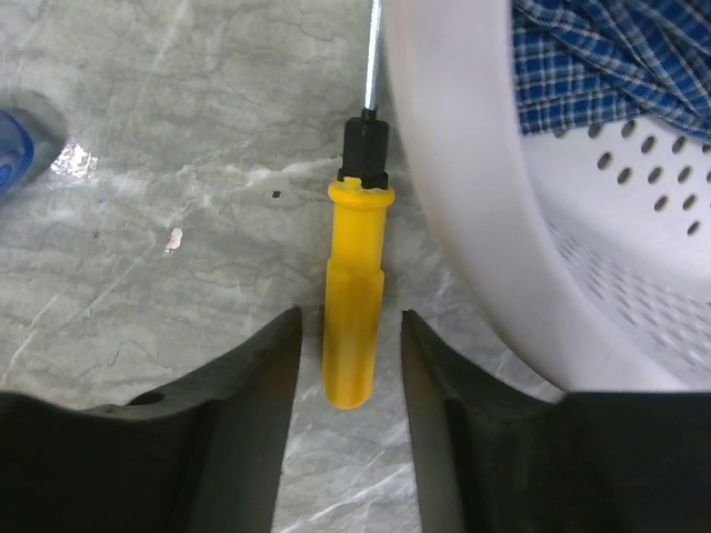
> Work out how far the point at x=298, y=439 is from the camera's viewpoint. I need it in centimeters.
around 17.7 cm
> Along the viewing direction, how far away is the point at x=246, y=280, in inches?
around 5.6 in
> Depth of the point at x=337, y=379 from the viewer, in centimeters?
around 15.0 cm
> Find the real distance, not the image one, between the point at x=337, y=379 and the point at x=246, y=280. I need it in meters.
around 0.045 m
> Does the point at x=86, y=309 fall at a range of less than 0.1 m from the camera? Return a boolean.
false
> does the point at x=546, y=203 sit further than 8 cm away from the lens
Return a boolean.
true
